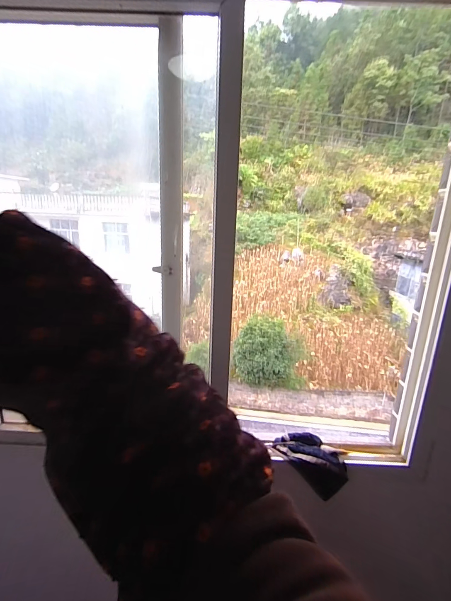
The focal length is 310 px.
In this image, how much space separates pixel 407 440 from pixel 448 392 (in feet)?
1.398

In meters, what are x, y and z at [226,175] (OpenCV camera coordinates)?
(0.002, -0.254, 0.636)

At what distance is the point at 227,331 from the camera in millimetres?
721

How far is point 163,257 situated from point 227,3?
48.7cm

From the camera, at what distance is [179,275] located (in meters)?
0.738

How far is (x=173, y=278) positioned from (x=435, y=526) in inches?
45.73

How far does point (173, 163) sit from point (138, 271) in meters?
0.352

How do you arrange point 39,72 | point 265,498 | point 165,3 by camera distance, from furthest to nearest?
point 39,72 > point 165,3 > point 265,498

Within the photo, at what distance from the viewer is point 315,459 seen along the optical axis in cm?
80.0

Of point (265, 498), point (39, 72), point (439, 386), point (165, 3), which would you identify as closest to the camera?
point (265, 498)

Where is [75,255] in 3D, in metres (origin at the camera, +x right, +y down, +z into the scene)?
(-0.096, -0.029, 0.201)

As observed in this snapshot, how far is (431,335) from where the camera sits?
72.4 centimetres

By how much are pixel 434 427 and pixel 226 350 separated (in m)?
0.874

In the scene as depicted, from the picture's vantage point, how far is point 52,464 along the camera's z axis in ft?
0.648

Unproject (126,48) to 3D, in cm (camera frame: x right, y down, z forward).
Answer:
(-22.1, -56.3, 70.0)

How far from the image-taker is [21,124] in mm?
668

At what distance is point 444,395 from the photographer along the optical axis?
3.618 ft

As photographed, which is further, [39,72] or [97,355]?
[39,72]

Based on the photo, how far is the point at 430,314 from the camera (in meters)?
0.724

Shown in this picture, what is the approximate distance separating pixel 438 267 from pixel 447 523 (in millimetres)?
865

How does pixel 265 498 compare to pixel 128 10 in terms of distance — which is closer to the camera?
pixel 265 498

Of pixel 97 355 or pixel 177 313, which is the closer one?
pixel 97 355

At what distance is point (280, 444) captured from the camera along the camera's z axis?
33.18 inches
